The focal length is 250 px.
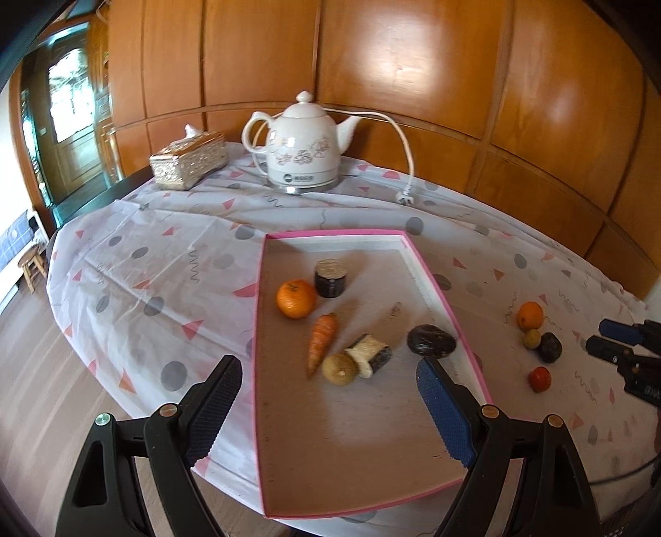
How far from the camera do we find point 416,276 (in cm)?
30.5

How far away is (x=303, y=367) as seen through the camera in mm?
221

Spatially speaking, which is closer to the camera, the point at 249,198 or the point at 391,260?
the point at 391,260

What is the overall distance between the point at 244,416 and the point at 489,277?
1.235 ft

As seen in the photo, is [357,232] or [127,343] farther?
[357,232]

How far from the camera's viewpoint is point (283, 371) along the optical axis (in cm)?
21.6

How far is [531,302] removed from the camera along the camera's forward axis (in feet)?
0.869

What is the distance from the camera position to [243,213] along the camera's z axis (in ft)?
1.290

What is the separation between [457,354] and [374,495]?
5.95 inches

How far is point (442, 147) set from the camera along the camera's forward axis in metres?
0.444

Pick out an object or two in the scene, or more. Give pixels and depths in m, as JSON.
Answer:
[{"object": "yellowish round fruit", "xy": [340, 369], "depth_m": 0.198}, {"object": "patterned tissue box", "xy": [189, 160], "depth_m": 0.456}, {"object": "white ceramic kettle", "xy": [304, 150], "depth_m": 0.406}, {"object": "patterned tablecloth", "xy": [145, 268], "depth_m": 0.302}, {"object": "pink-rimmed tray", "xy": [410, 289], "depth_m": 0.297}, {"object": "dark cylinder", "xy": [331, 278], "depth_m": 0.262}]

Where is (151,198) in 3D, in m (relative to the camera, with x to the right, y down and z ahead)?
(-0.414, -0.210, 0.461)

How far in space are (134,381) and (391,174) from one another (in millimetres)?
576

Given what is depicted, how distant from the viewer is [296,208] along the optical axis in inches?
15.53

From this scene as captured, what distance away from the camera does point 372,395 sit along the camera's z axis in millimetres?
204

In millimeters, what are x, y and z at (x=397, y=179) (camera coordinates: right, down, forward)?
(149, -235, 501)

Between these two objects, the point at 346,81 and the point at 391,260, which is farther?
the point at 346,81

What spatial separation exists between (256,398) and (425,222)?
0.354 meters
